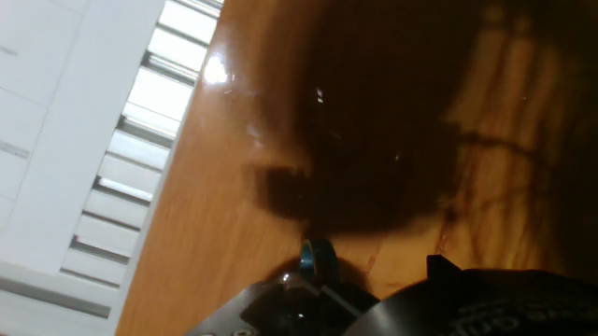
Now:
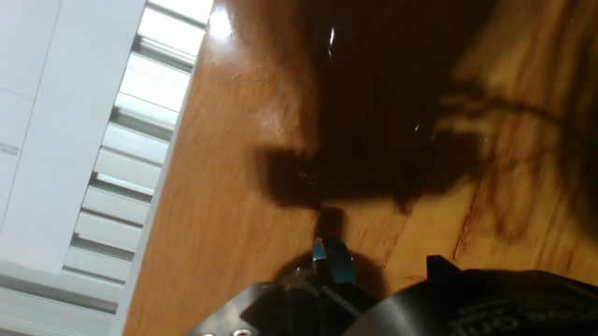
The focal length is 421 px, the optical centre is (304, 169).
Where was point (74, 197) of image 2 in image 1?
[76, 198]
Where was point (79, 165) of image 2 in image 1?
[84, 168]
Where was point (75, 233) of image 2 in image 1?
[75, 235]
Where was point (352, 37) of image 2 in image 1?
[338, 59]
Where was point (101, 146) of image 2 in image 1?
[106, 151]
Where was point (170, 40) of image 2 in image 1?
[176, 57]
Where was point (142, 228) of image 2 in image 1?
[139, 231]
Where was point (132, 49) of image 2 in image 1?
[141, 64]
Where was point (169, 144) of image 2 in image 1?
[170, 151]
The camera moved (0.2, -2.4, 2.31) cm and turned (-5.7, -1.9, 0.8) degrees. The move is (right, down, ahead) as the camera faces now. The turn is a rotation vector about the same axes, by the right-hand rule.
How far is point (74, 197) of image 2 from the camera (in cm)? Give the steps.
Match in image 1: (76, 198)
Lens distortion: small
With the camera's turn undone = (76, 198) rotated by (5.7, 1.9, -0.8) degrees = (94, 159)
Disparity in y = 159 - 197 = -38 px
Pixels from centre = 159 - 169 = -10 px
Depth = (focal length * move down - pixels from centre * move ahead) / disparity = (421 * (-2.4) - (-10) * 2.31) / (-38) = (-1010.4 - (-23.1)) / (-38) = -987.3 / (-38) = 26.0 cm
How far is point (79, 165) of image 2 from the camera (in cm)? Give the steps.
Match in image 1: (84, 168)
Lens distortion: small
With the camera's turn undone = (84, 168) rotated by (5.7, 1.9, -0.8) degrees = (100, 129)
Disparity in y = 129 - 165 = -36 px
Pixels from centre = 129 - 169 = -40 px
Depth = (focal length * move down - pixels from centre * move ahead) / disparity = (421 * (-2.4) - (-40) * 2.31) / (-36) = (-1010.4 - (-92.4)) / (-36) = -918 / (-36) = 25.5 cm
